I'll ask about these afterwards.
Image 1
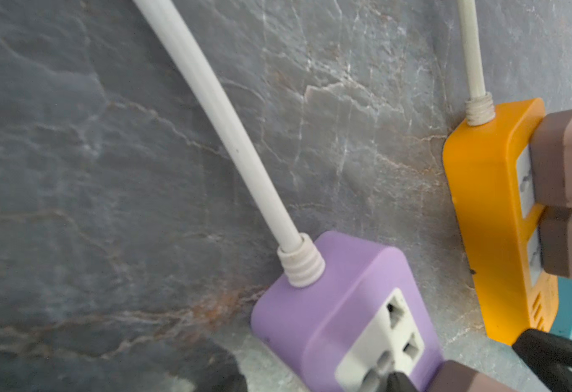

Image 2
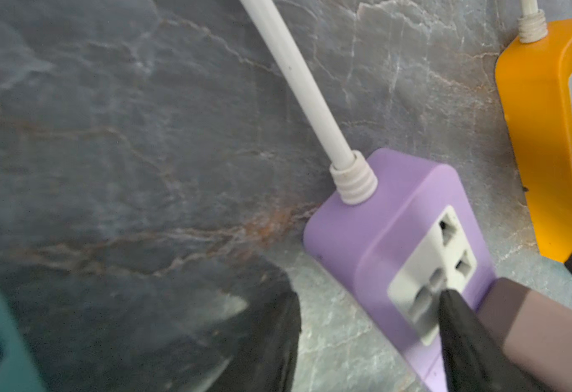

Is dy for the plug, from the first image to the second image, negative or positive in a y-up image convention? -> Positive
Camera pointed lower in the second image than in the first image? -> Yes
